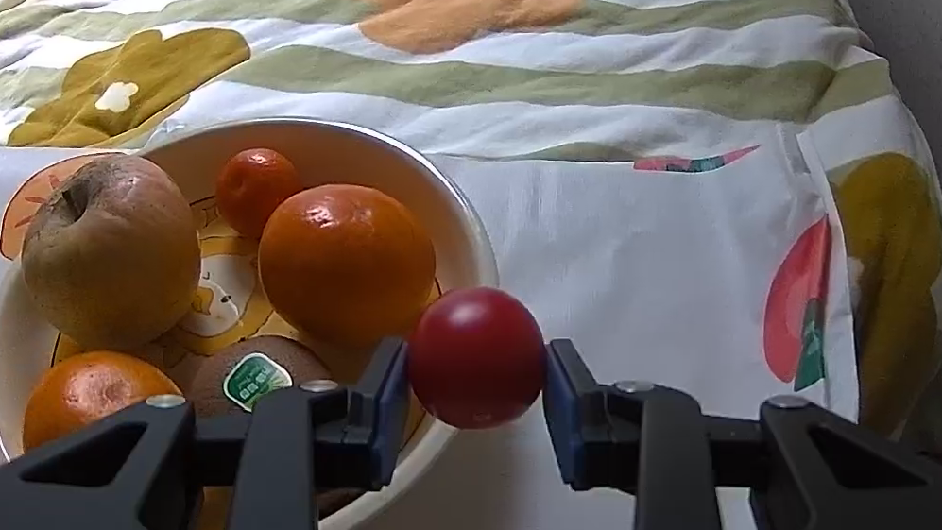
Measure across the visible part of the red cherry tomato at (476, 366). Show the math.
Physical span ≈ 2.8 cm
Edges: (473, 428), (480, 287)
Apparent span = √((480 - 473)² + (428 - 287)²) = 141 px
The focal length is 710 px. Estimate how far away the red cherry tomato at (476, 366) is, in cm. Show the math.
Depth = focal length × physical span / apparent span = 710 × 2.8 / 141 = 14.1 cm
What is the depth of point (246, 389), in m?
0.200
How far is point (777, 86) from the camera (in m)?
0.636
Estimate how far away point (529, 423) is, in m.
0.235
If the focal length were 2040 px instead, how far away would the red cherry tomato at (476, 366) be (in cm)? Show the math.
Depth = focal length × physical span / apparent span = 2040 × 2.8 / 141 = 40.5 cm
